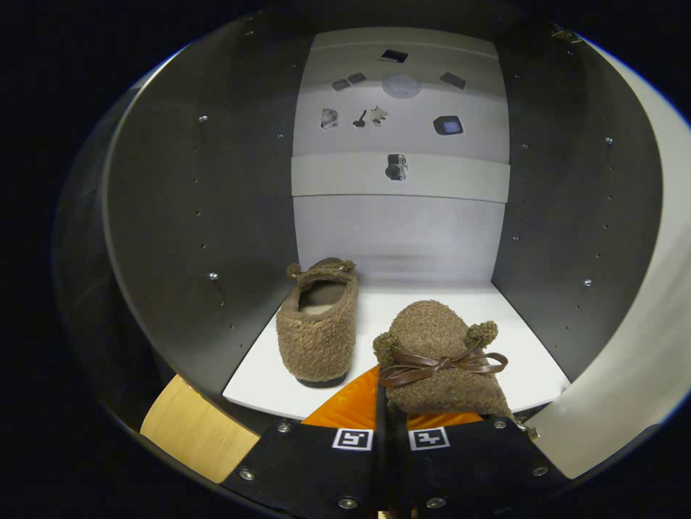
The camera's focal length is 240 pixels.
depth of the brown fuzzy slipper near (x=318, y=328):
16 cm
depth reading for the cabinet near (x=569, y=238):
15 cm
camera-nearest of point (x=467, y=303) and the white shelf near (x=260, y=389):
The white shelf near (x=260, y=389)
point (x=255, y=138) depth from viewpoint:
23 cm
